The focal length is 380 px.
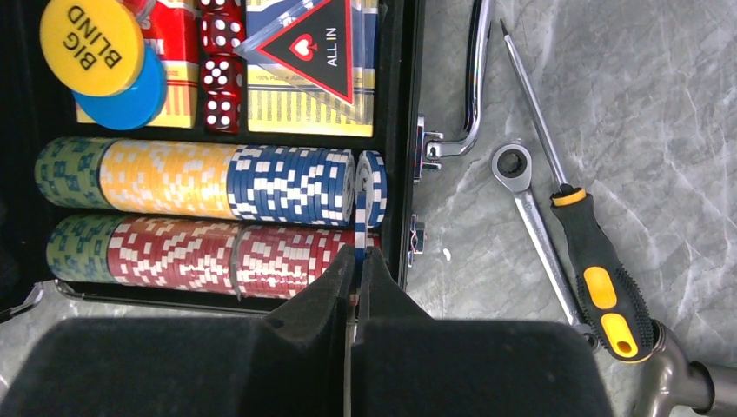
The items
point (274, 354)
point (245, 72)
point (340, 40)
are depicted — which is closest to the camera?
point (274, 354)

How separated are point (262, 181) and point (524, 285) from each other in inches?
6.48

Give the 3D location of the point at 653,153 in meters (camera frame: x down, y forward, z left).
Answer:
(-0.030, 0.207, -0.154)

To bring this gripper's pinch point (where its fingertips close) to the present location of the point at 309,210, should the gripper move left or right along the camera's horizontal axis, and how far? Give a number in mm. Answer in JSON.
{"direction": "left", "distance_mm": 26}

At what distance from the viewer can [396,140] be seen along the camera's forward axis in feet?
0.587

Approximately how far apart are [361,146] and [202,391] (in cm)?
17.2

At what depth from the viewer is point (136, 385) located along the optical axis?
3.0 centimetres

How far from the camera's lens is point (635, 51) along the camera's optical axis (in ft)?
0.648

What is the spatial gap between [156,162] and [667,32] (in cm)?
27.1

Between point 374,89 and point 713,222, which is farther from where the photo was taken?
point 713,222

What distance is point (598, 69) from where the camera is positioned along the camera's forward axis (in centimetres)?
20.1

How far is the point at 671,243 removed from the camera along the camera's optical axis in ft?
0.708

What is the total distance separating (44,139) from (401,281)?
20.2cm

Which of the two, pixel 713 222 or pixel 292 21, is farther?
pixel 713 222

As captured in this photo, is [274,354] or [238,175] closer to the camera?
[274,354]

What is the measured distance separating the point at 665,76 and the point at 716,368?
0.168 m

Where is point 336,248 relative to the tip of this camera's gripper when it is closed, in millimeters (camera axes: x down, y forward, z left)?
(2, 42, 14)

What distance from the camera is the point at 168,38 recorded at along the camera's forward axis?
18.9cm

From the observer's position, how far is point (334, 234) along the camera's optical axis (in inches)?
7.81

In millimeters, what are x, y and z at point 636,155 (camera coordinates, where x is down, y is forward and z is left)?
(-28, 208, -145)

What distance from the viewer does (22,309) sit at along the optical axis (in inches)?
8.14

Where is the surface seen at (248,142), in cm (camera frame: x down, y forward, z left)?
(-3.5, 20.1, 6.8)

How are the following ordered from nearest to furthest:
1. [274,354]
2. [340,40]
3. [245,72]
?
[274,354], [340,40], [245,72]

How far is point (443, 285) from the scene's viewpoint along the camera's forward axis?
0.234m

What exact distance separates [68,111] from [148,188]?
6.9cm

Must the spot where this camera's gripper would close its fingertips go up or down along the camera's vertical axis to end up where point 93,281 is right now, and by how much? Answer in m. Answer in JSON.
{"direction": "down", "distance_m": 0.025}

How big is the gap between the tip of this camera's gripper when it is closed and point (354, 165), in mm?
57
